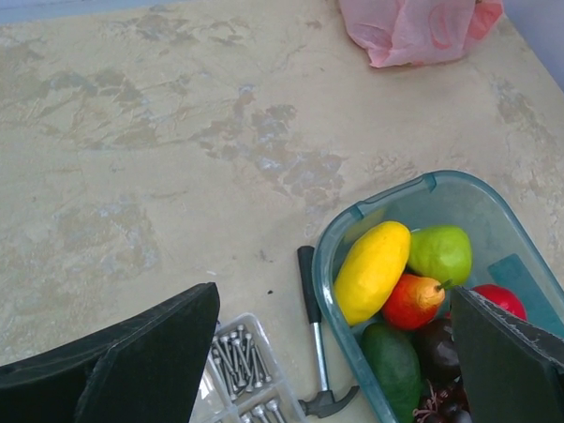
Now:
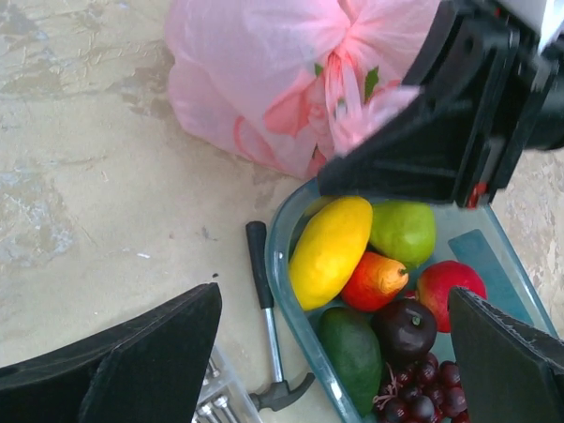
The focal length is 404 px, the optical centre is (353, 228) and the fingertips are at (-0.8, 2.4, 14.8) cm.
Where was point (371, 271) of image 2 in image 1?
[410, 288]
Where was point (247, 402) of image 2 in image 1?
[296, 408]
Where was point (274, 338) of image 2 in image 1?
[321, 350]
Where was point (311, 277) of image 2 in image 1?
[354, 292]
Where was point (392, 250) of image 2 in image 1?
[429, 272]
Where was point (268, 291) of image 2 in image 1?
[316, 307]
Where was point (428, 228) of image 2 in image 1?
[463, 250]
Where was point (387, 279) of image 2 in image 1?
[424, 295]
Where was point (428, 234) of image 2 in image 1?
[463, 256]
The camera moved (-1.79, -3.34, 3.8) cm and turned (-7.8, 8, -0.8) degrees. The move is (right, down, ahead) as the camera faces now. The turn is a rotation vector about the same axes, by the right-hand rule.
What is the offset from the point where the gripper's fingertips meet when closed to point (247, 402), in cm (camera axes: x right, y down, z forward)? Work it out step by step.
Same point in image 1: (296, 408)
Lens distortion: small
Corrected for the turn = (296, 408) rotated by (7.8, -8, 0.8) degrees = (239, 348)
Parallax in y = 348 - 402 = -54 px
Pixels from centre = 348 - 228 = 120 px
Depth = (focal length · move down - pixels from centre · move ahead) / parallax = (404 · (-3.34) - 120 · 3.8) / (-54) = (-1349.36 - 456) / (-54) = -1805.36 / (-54) = 33.4 cm
Right of the camera ≈ -8.9 cm
Down from the camera ≈ 14.6 cm
Offset = (right, down, depth) - fingertips = (-8.9, 14.6, 33.4) - (-0.8, 2.4, 14.8) = (-8.1, 12.2, 18.6) cm
Would closing now pinch that exact spot? no
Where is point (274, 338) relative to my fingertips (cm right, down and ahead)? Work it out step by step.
Same point in image 1: (321, 350)
Lens distortion: small
Corrected for the turn = (321, 350) rotated by (7.8, -8, 0.8) degrees = (264, 293)
Parallax in y = 293 - 338 = -45 px
Pixels from centre = 293 - 228 = 65 px
Depth = (focal length · move down - pixels from centre · move ahead) / parallax = (404 · (-3.34) - 65 · 3.8) / (-45) = (-1349.36 - 247) / (-45) = -1596.36 / (-45) = 35.5 cm
Right of the camera = (x - centre x) · depth / focal length = (274 - 353) · 35.5 / 404 = -6.9 cm
Down from the camera = (y - centre y) · depth / focal length = (338 - 228) · 35.5 / 404 = 9.7 cm
Offset = (right, down, depth) - fingertips = (-6.9, 9.7, 35.5) - (-0.8, 2.4, 14.8) = (-6.1, 7.3, 20.7) cm
Would closing now pinch that exact spot? no
